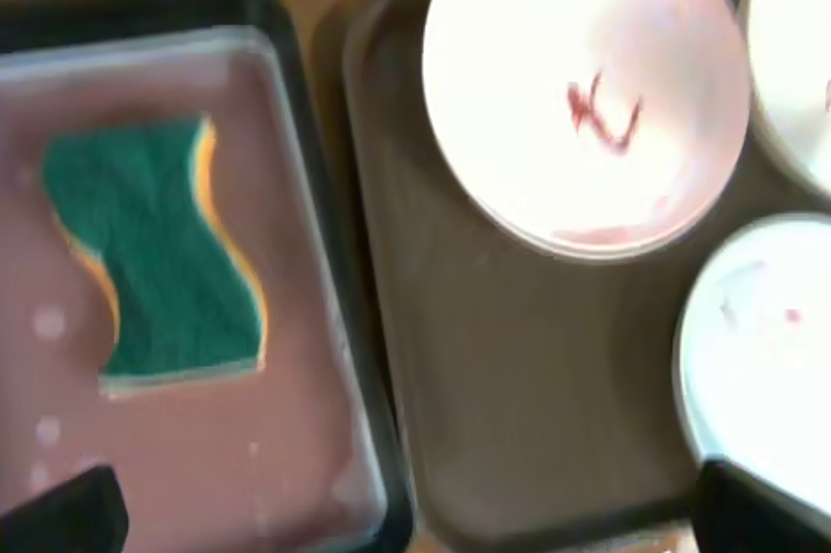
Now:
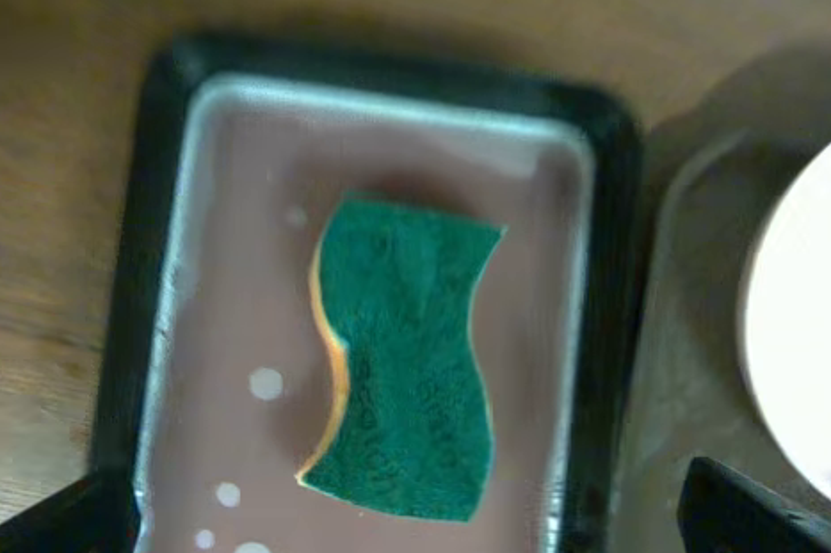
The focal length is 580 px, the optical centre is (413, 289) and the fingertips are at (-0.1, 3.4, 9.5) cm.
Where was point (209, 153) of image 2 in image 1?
out of view
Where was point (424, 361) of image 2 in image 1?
[171, 246]
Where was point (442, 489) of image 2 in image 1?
[221, 343]
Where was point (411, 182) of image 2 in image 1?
[118, 114]
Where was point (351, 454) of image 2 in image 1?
[133, 342]
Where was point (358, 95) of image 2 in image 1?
[44, 54]
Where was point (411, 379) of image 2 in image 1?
[163, 263]
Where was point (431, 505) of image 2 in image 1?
[216, 358]
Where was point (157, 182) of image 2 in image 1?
out of view
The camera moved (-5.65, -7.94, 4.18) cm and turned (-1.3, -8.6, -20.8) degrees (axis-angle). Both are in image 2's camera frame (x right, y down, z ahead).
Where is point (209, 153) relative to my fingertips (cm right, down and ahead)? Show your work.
Match in image 1: out of view, so can't triangulate
Depth by eye ≈ 23.7 cm
Right of the camera = (x − centre x) × depth / focal length = (209 − 413) × 23.7 / 580 = -8.3 cm
Down from the camera = (y − centre y) × depth / focal length = (153 − 289) × 23.7 / 580 = -5.6 cm
From the fingertips = (right, down, depth) − fingertips = (-8.3, -5.6, 23.7) − (-0.1, 3.4, 9.5) = (-8.2, -9.0, 14.2) cm
Between the fingers? no
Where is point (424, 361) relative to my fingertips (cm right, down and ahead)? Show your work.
Match in image 1: (171, 246)
Lens distortion: small
Without the rotation = (171, 246) rotated by (1.3, 8.6, 20.8) degrees = (297, 171)
Disparity in y = 171 − 361 = -190 px
Pixels from centre = 171 − 289 = -118 px
Depth = (focal length × move down − pixels from centre × move ahead) / disparity = (580 × (-7.94) − (-118) × 4.18) / (-190) = (-4605.2 − (-493.24)) / (-190) = -4111.96 / (-190) = 21.6 cm
Right of the camera = (x − centre x) × depth / focal length = (424 − 413) × 21.6 / 580 = 0.4 cm
Down from the camera = (y − centre y) × depth / focal length = (361 − 289) × 21.6 / 580 = 2.7 cm
From the fingertips = (right, down, depth) − fingertips = (0.4, 2.7, 21.6) − (-0.1, 3.4, 9.5) = (0.5, -0.7, 12.1) cm
Between the fingers? no
